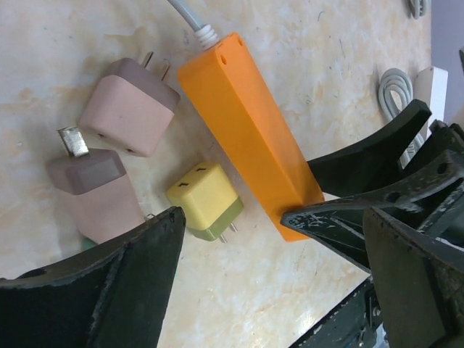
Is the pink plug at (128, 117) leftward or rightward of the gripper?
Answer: Left
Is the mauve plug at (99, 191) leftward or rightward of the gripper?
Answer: Left
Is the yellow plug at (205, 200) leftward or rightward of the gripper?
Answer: Left
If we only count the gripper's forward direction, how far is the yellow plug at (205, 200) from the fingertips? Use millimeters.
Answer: Approximately 45 mm
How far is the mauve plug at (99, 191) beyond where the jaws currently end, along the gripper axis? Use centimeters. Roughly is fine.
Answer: Approximately 1 cm
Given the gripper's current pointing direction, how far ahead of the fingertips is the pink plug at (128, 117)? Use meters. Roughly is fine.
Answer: Approximately 0.06 m
